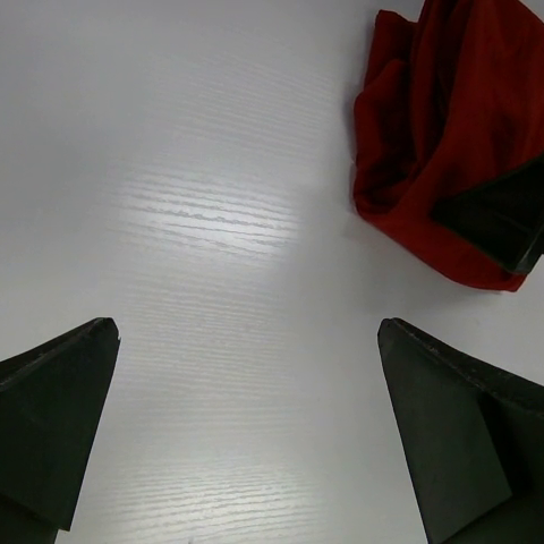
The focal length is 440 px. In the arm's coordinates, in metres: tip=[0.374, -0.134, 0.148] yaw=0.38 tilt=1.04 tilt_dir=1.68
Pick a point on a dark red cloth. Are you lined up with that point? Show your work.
Dark red cloth: at (460, 101)
Going straight down, the gripper lands at: (163, 324)
Gap right in the image ≈ 0.176 m
Gap up in the image ≈ 0.143 m
Image right, in the arm's axes = (cos(yaw), sin(yaw)) = (cos(0.38), sin(0.38)) = (0.929, 0.371)
Image up, in the arm's axes = (-sin(yaw), cos(yaw)) = (-0.371, 0.929)
Move = gap right · image right + gap up · image up = 0.176 · (0.929, 0.371) + 0.143 · (-0.371, 0.929) = (0.110, 0.198) m
New position = tip + move = (0.374, -0.134) + (0.110, 0.198) = (0.484, 0.064) m
Distance to move = √(0.110² + 0.198²) = 0.227 m
Lined up (within 0.02 m)? 0.227 ≥ 0.02, so no
